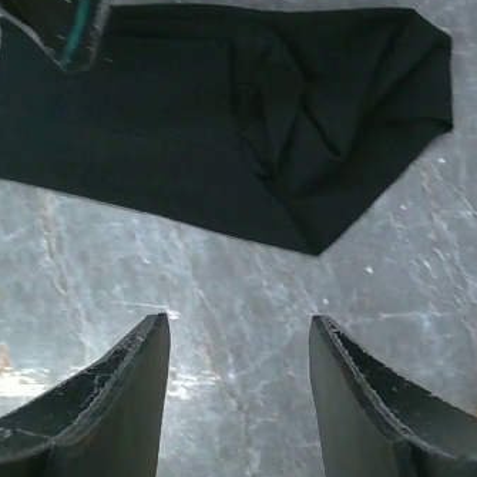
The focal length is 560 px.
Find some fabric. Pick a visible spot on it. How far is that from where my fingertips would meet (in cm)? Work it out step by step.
Where the fingertips would meet: pixel (239, 332), depth ≈ 14.9 cm
Fabric: pixel (259, 126), depth ≈ 26.7 cm
Ahead = object depth - fingertip depth = 26.7 - 14.9 = 11.8 cm
Right of the fingertips ≈ 0.8 cm
Down from the fingertips ≈ -8.2 cm
Total distance = sqrt(ahead^2 + right^2 + down^2) = sqrt(11.8^2 + 0.8^2 + (-8.2)^2) = 14.4 cm
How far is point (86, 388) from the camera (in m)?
0.097
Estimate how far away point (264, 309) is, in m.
0.267
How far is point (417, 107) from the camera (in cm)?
26.4
